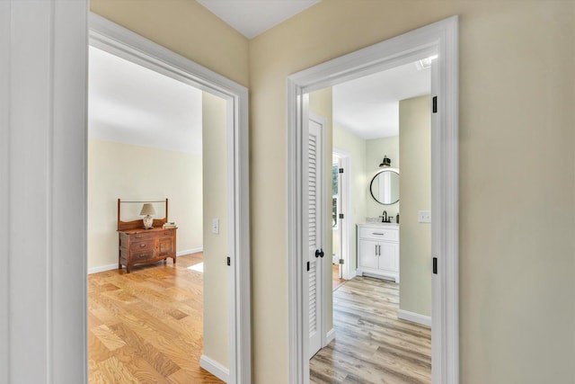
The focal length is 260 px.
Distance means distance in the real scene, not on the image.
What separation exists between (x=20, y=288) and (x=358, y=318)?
10.4 ft

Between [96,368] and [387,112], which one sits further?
[387,112]

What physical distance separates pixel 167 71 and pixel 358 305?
325 cm

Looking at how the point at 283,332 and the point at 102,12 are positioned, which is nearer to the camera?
the point at 102,12

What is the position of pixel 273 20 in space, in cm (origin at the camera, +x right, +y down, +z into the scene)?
(-9, -106, 161)

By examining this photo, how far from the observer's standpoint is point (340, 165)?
4.54 metres

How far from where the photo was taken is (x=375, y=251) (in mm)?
4426

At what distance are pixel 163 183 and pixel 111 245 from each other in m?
1.59

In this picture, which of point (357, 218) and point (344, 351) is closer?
point (344, 351)

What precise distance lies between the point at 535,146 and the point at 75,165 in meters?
1.33

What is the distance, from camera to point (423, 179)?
288cm

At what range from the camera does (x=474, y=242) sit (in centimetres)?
104

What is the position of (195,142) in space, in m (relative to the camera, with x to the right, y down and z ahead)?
(-1.92, -1.03, 5.43)

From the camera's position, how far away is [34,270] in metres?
0.30

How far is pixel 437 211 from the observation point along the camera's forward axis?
1116mm

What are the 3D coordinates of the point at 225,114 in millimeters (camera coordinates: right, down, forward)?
(-483, -598, 2014)

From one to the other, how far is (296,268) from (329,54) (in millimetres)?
1246

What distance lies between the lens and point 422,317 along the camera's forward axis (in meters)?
2.87

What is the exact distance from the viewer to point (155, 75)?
8.22 feet

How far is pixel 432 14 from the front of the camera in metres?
1.12

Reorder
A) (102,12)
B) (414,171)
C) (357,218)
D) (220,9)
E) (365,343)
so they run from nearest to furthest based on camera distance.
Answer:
(102,12) → (220,9) → (365,343) → (414,171) → (357,218)

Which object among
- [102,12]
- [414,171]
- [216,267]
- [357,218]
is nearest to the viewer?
[102,12]

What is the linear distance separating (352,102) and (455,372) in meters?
2.72
